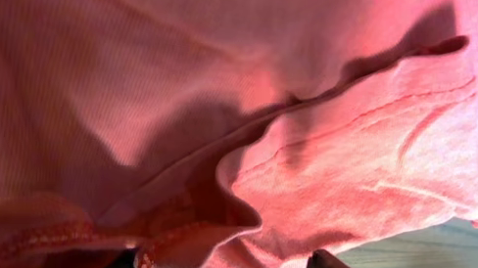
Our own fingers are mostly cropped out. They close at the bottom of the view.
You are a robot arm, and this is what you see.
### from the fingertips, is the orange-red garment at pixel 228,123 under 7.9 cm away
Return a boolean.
true

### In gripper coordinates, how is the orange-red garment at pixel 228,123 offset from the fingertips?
right by 0.2 cm / up by 4.0 cm / forward by 1.5 cm

